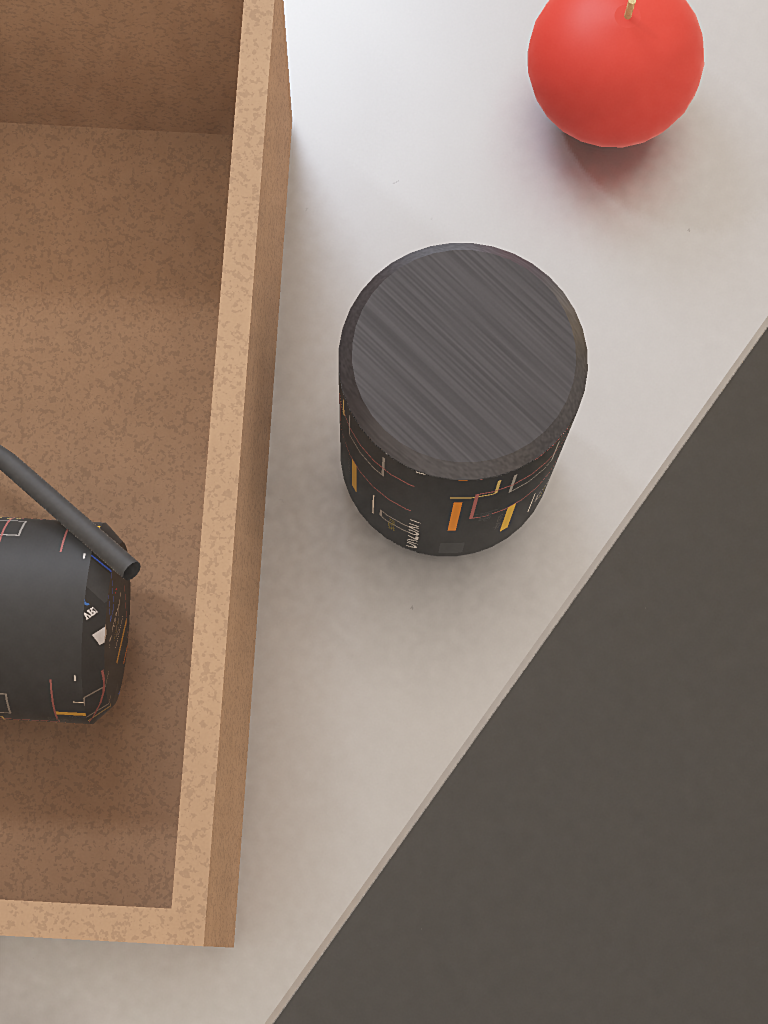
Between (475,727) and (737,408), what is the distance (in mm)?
968

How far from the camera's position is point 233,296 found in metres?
0.50

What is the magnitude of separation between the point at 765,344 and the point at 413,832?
0.52 m

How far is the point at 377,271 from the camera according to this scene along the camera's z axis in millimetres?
635

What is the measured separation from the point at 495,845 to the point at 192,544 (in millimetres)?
863

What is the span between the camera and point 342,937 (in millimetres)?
1394

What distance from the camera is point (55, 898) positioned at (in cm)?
57.6

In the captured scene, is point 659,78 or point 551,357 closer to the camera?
point 551,357

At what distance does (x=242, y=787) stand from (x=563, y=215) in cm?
23.9

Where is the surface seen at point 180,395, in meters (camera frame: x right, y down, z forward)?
(-0.072, -0.041, 0.619)

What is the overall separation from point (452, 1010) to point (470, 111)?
91.2 cm

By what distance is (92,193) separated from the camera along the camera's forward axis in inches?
25.11

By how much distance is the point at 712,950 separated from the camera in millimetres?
1397

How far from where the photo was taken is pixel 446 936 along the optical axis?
1396 millimetres

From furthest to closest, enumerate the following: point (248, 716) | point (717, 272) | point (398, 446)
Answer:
point (717, 272) > point (248, 716) > point (398, 446)

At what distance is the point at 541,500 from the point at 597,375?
5.1cm

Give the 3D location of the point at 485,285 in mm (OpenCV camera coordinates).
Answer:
(30, -67, 517)

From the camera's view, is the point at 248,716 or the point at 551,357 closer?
the point at 551,357

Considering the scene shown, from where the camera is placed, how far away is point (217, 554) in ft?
1.59

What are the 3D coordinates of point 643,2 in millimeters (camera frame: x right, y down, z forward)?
(89, -175, 600)

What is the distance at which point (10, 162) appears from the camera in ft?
2.10

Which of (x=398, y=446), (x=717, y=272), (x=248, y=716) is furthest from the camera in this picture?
(x=717, y=272)
